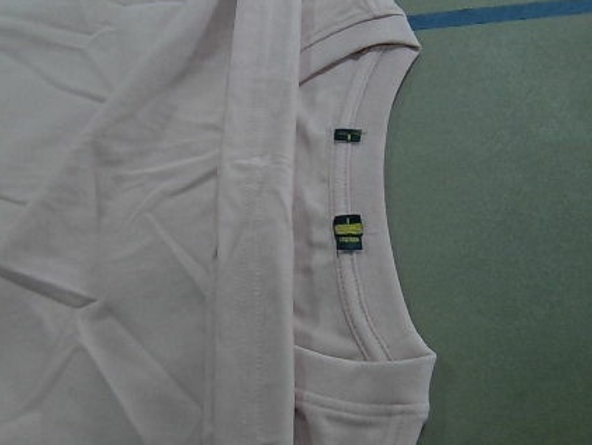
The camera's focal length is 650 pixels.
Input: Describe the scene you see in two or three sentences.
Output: A pale pink garment lies on a dull green surface, filling the left and middle of the view. Its neckline faces right, with two small dark tags attached inside it, one of them bearing a yellow-green patch. A blue stripe crosses the green surface at the upper right.
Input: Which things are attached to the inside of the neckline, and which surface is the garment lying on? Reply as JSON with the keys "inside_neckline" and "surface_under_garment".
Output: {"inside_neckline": "two small dark tags", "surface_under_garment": "dull green surface"}
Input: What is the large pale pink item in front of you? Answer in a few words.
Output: A shirt
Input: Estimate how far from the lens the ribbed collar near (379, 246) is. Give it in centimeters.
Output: 27.6
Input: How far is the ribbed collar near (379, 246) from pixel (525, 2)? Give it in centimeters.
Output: 14.8
